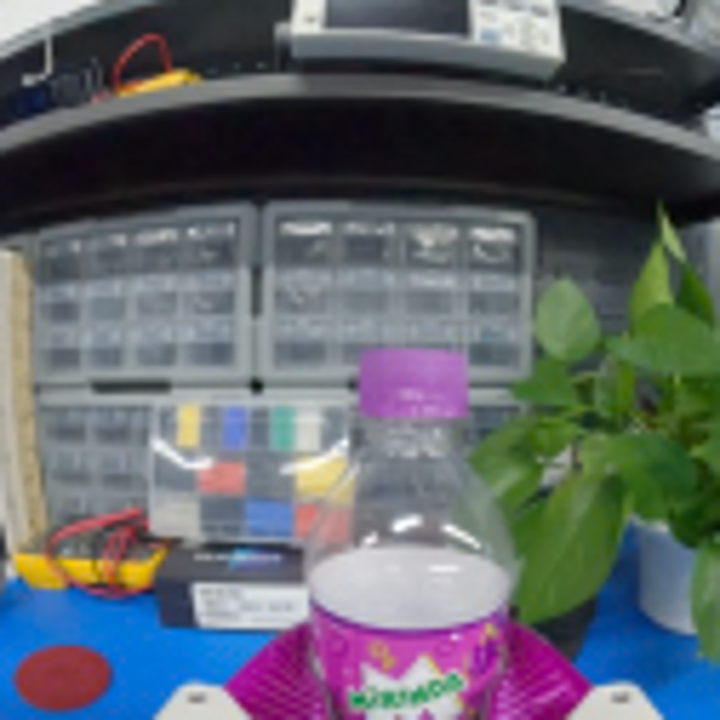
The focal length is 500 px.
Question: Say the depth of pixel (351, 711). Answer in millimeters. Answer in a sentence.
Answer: Pixel (351, 711) lies at roughly 101 mm from the camera.

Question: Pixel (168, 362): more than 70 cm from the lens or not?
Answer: No.

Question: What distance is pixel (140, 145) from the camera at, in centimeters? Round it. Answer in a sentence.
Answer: In this image, the depth of pixel (140, 145) is roughly 43 cm.

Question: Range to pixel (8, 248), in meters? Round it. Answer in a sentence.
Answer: In this image, the depth of pixel (8, 248) is roughly 0.48 m.

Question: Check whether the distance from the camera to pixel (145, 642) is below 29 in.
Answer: Yes.

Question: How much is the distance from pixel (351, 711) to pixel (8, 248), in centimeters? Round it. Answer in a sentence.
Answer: Pixel (351, 711) and pixel (8, 248) are 61 cm apart.

